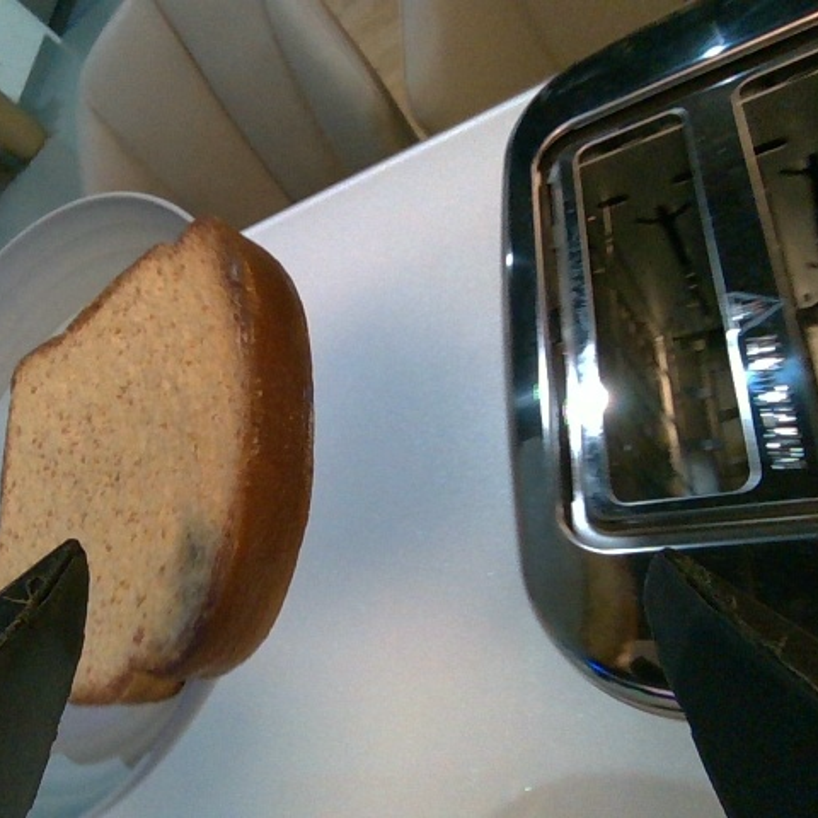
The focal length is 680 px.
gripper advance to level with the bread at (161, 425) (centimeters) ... 5.5
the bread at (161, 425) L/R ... left
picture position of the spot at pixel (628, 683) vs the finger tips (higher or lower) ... lower
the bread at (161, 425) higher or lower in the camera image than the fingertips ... higher
